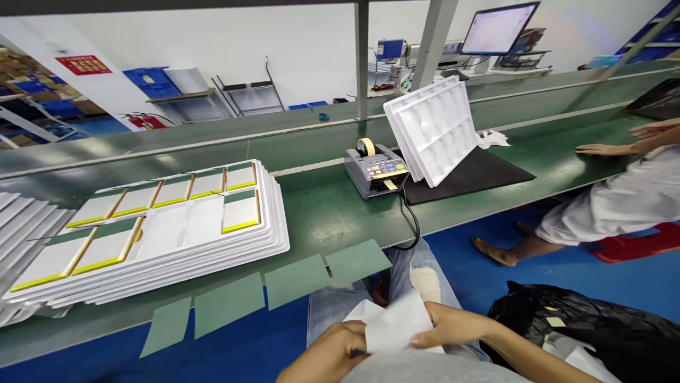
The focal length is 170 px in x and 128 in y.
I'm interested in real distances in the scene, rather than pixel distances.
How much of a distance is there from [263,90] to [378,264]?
11.953ft

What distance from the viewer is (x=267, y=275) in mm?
349

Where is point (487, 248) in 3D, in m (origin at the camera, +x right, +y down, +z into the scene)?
(0.909, 0.500, 1.080)

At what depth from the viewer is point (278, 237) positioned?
1.175 feet

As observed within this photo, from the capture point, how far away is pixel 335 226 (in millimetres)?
426

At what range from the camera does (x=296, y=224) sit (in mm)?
440

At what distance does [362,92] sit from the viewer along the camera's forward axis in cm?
82.7

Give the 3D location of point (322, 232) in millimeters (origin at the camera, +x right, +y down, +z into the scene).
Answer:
(-62, 139, 414)

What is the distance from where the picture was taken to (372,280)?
595 mm

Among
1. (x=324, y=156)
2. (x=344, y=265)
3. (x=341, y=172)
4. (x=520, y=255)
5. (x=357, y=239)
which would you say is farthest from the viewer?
(x=520, y=255)

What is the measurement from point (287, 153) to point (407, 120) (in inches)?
20.03

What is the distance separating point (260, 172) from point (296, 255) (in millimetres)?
285

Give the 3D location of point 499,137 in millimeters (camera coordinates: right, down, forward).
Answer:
(660, -307, 722)

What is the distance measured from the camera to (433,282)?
431mm

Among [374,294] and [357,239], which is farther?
[374,294]

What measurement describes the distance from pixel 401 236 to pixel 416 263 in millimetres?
162

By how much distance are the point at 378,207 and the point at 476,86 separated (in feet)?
7.538

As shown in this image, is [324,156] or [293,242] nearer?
[293,242]

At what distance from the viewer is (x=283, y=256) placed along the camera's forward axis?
380mm

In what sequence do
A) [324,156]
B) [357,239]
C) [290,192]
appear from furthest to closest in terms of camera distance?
1. [324,156]
2. [290,192]
3. [357,239]

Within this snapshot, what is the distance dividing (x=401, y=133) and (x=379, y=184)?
0.571 feet

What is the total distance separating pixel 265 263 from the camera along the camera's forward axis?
14.63 inches

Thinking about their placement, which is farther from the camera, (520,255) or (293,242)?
(520,255)
